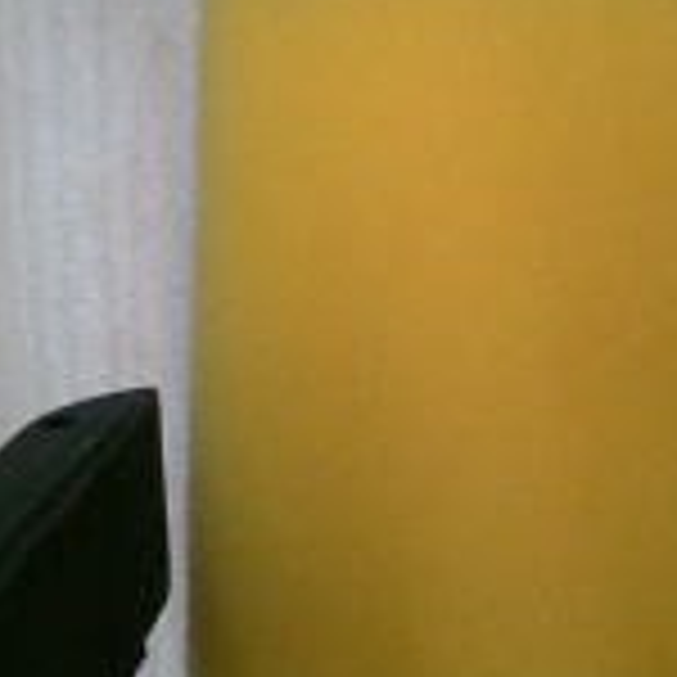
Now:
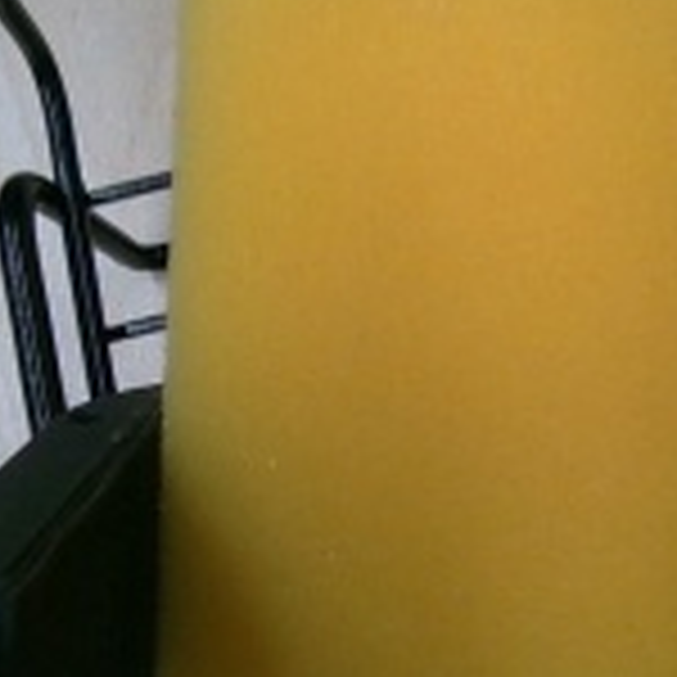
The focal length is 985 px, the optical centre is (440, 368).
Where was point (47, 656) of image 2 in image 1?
on the gripper
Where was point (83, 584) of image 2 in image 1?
on the gripper
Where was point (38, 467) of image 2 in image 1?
on the gripper
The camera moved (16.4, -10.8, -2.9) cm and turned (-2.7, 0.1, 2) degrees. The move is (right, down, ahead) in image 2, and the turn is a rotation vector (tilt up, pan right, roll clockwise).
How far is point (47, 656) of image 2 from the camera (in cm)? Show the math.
Same point in image 1: it moves with the camera, so can't triangulate
Depth ≈ 6.6 cm
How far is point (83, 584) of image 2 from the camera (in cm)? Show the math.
Same point in image 1: it moves with the camera, so can't triangulate
Depth ≈ 7.1 cm
